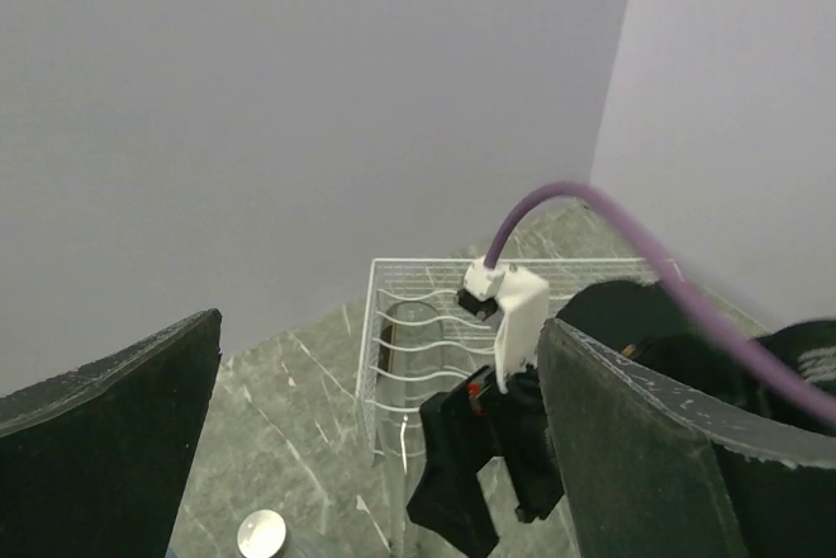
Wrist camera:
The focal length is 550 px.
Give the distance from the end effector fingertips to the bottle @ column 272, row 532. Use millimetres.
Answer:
276 millimetres.
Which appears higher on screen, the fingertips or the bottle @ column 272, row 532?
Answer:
The fingertips.
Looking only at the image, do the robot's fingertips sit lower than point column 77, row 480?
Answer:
No.
